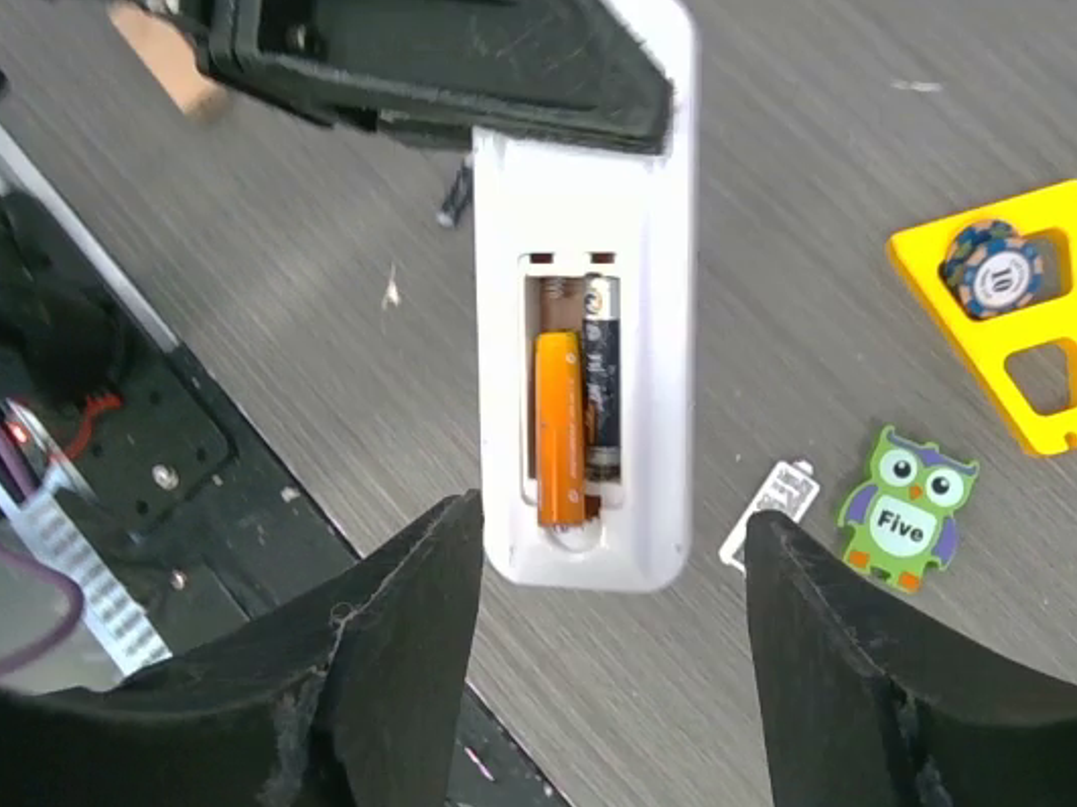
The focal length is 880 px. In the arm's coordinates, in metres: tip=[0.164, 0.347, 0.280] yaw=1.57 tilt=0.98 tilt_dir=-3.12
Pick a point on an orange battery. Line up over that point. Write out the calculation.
Orange battery: at (560, 447)
Going straight down, the gripper lands at: (622, 520)
Gap right in the image ≈ -0.013 m
Gap up in the image ≈ 0.016 m
Image right, in the arm's axes = (cos(yaw), sin(yaw)) = (cos(1.57), sin(1.57)) = (0.001, 1.000)
Image up, in the arm's axes = (-sin(yaw), cos(yaw)) = (-1.000, 0.001)
Move = gap right × image right + gap up × image up = -0.013 × (0.001, 1.000) + 0.016 × (-1.000, 0.001) = (-0.016, -0.013) m
Goal = tip + move = (0.164, 0.347) + (-0.016, -0.013) = (0.148, 0.334) m
Distance to move = √((-0.016)² + (-0.013)²) = 0.021 m
Lined up already (within 0.02 m)? 0.021 ≥ 0.02, so no
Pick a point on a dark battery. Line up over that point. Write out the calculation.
Dark battery: at (601, 325)
Going straight down, the gripper lands at: (622, 520)
Gap right in the image ≈ -0.004 m
Gap up in the image ≈ 0.042 m
Image right, in the arm's axes = (cos(yaw), sin(yaw)) = (cos(1.57), sin(1.57)) = (0.001, 1.000)
Image up, in the arm's axes = (-sin(yaw), cos(yaw)) = (-1.000, 0.001)
Move = gap right × image right + gap up × image up = -0.004 × (0.001, 1.000) + 0.042 × (-1.000, 0.001) = (-0.042, -0.004) m
Goal = tip + move = (0.164, 0.347) + (-0.042, -0.004) = (0.122, 0.343) m
Distance to move = √((-0.042)² + (-0.004)²) = 0.042 m
Lined up already (within 0.02 m)? 0.042 ≥ 0.02, so no
